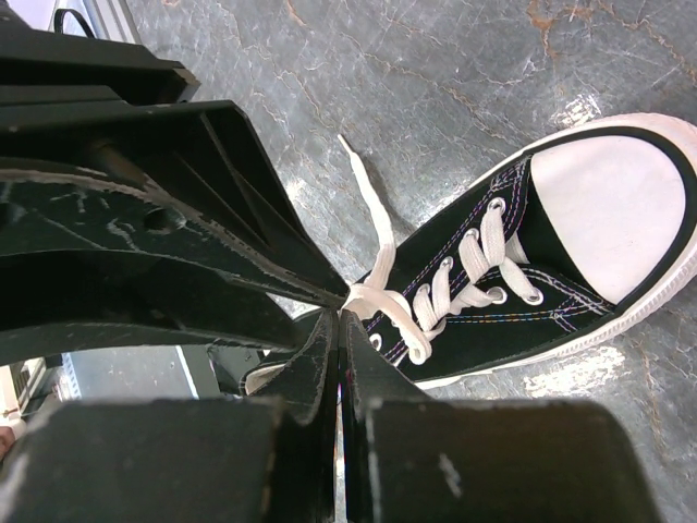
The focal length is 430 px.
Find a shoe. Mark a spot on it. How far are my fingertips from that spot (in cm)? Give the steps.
Where the fingertips would meet: at (341, 321), depth ≈ 14.9 cm
Shoe: at (570, 242), depth ≈ 16.6 cm
Ahead = object depth − fingertip depth = 16.6 − 14.9 = 1.7 cm
Right of the fingertips ≈ 9.0 cm
Down from the fingertips ≈ -2.8 cm
Distance = √(ahead² + right² + down²) = √(1.7² + 9.0² + (-2.8)²) = 9.6 cm
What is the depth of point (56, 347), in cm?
11.6
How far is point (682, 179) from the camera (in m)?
0.14
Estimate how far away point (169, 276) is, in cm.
14.3
